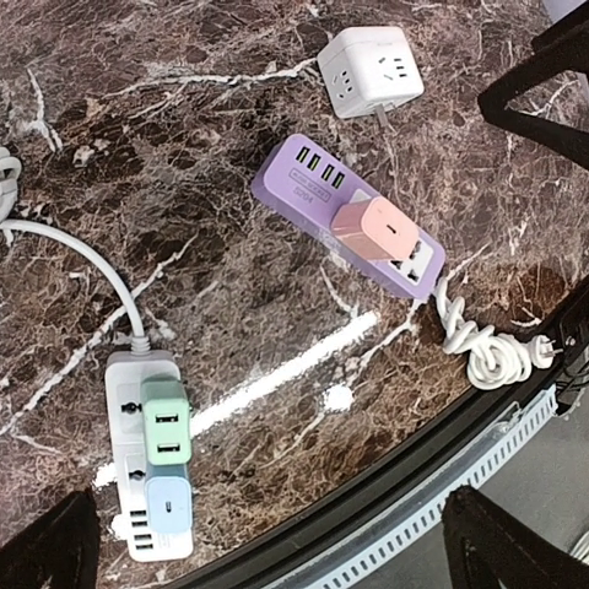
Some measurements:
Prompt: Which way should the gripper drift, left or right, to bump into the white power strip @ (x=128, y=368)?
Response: left

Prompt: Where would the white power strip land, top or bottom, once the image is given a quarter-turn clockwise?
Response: top

